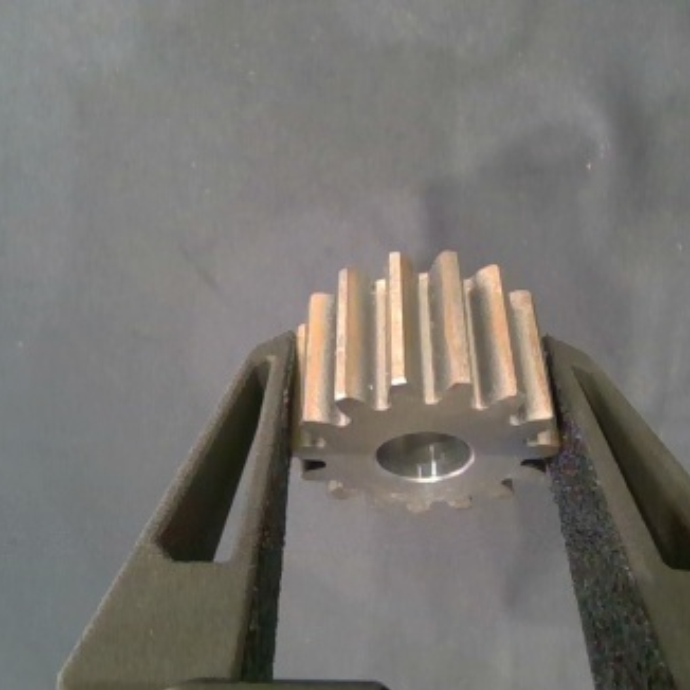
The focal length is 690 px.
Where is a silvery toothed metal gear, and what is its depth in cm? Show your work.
Position in the image: (422, 409)
Edges: (297, 386), (544, 376)
Size in the image = sqrt((544 - 297)^2 + (386 - 376)^2) = 247 px
True size: about 3.8 cm
Depth = focal length * true size / size in the image = 690 * 3.8 / 247 = 10.6 cm
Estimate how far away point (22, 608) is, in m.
0.37
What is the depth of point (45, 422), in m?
0.33
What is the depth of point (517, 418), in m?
0.10
